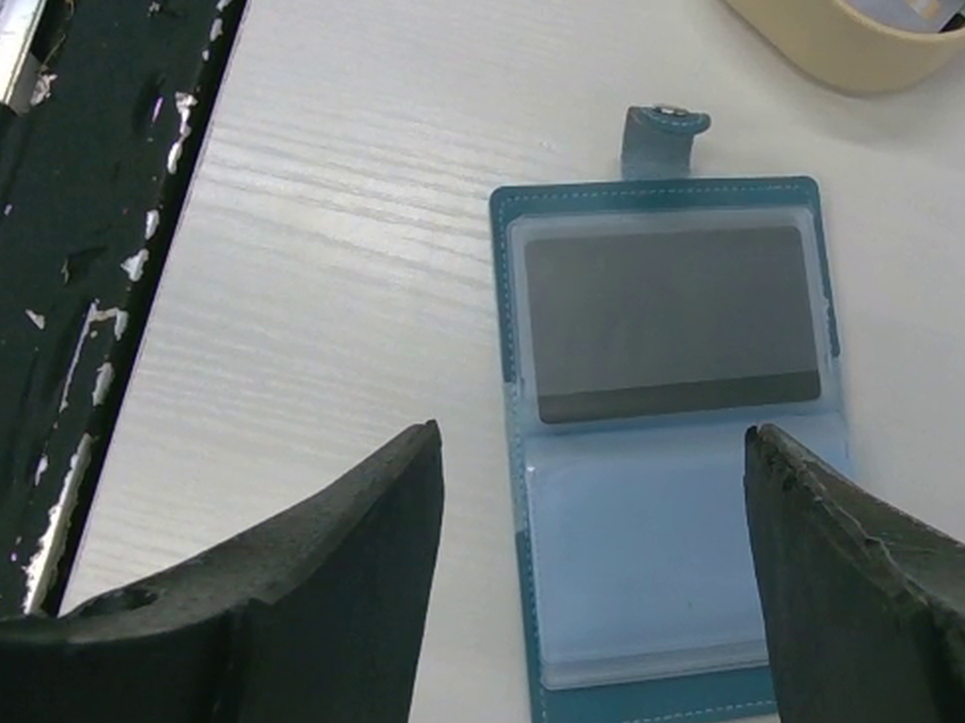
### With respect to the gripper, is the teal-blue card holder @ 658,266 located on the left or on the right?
From what I can see, right.

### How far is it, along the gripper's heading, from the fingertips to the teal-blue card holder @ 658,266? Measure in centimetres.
Roughly 9.8 centimetres.

